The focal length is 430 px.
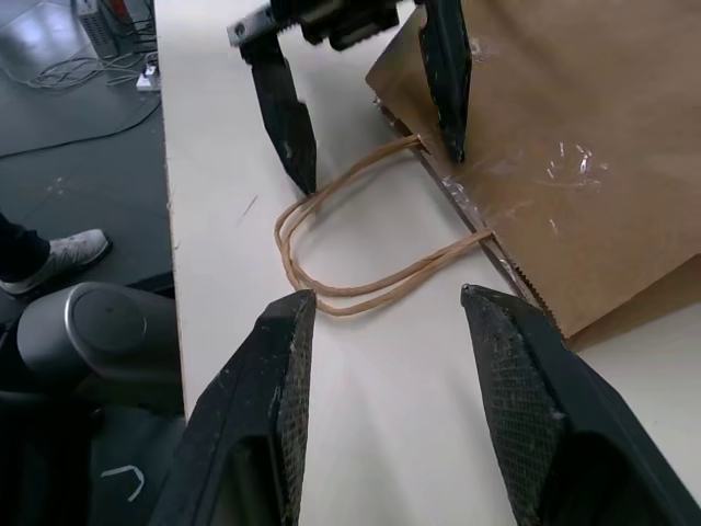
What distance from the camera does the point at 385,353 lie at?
0.548 feet

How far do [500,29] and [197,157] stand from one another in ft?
0.550

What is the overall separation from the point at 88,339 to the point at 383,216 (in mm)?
256

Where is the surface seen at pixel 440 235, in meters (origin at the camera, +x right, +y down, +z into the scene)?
(0.044, -0.013, 0.199)

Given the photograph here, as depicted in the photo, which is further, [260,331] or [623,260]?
[623,260]

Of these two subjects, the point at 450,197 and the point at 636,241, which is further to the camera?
the point at 450,197

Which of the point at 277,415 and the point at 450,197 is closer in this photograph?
the point at 277,415

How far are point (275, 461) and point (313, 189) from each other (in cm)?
16.3

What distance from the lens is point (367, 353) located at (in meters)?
0.167

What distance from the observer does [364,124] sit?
24.7cm

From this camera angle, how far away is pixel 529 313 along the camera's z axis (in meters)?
0.077

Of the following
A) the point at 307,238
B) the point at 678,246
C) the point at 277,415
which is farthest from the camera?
the point at 307,238

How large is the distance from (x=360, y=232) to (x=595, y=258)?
0.323ft

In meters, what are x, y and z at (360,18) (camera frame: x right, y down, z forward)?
(0.007, -0.111, 0.194)

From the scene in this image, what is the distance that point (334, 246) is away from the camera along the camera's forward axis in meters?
0.200

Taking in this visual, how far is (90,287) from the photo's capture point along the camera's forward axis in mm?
350

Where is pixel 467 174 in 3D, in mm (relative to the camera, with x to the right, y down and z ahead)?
(54, -39, 192)

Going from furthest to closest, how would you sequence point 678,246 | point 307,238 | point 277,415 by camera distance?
point 307,238 → point 678,246 → point 277,415

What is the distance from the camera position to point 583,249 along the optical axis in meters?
0.147

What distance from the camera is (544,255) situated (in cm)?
15.7

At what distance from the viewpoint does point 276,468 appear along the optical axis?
2.46 inches

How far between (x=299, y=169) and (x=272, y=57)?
54 millimetres

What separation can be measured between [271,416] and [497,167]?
0.509ft
